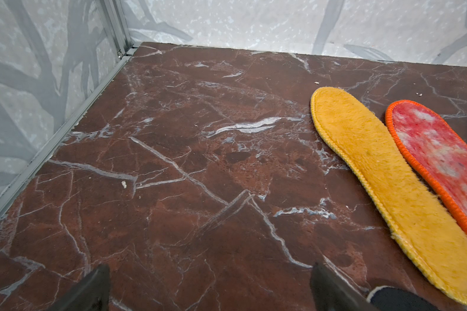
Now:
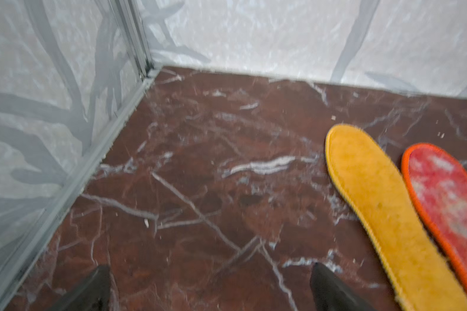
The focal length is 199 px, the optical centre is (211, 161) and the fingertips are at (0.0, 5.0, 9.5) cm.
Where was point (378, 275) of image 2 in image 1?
[373, 218]
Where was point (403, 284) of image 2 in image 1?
[398, 221]
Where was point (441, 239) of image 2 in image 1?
[430, 179]
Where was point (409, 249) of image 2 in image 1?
[401, 189]
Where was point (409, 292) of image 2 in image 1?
[404, 228]
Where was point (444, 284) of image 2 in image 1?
[438, 218]
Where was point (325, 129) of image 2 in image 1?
[309, 92]
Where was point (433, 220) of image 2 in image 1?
[420, 163]
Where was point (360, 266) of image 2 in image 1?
[354, 211]
